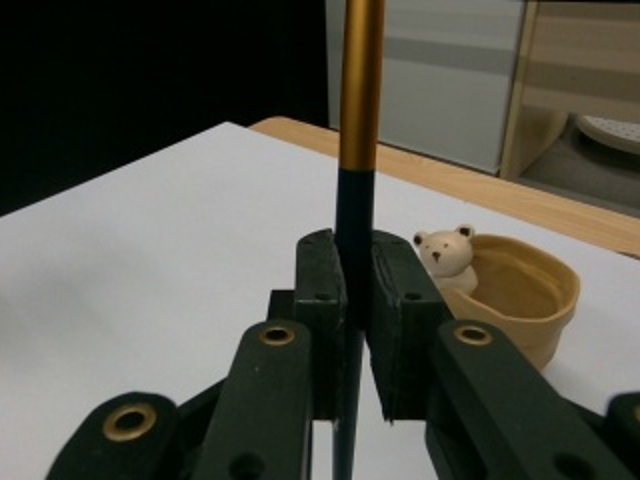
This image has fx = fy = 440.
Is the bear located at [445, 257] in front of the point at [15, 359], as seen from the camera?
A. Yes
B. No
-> A. Yes
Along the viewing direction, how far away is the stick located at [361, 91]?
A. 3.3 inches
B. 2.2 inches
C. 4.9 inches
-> A. 3.3 inches
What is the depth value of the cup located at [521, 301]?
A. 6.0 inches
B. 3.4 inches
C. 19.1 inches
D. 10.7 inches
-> D. 10.7 inches
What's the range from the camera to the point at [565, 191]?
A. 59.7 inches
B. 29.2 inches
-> A. 59.7 inches
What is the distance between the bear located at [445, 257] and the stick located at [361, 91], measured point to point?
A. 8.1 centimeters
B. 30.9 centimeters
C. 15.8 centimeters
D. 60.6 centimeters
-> C. 15.8 centimeters
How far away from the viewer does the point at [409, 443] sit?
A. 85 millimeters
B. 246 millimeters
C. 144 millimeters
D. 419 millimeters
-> B. 246 millimeters
